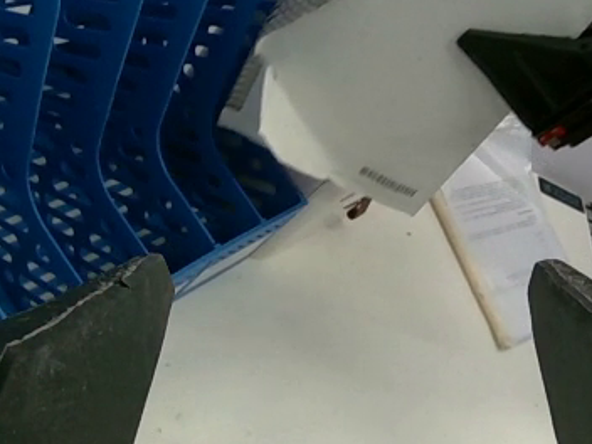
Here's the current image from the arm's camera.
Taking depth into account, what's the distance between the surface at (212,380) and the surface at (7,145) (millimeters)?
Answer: Around 278mm
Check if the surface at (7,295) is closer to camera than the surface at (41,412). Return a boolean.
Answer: False
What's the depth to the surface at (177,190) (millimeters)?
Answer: Around 527mm
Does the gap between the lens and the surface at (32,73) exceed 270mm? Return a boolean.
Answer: True
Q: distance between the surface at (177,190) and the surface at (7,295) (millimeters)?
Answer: Around 151mm
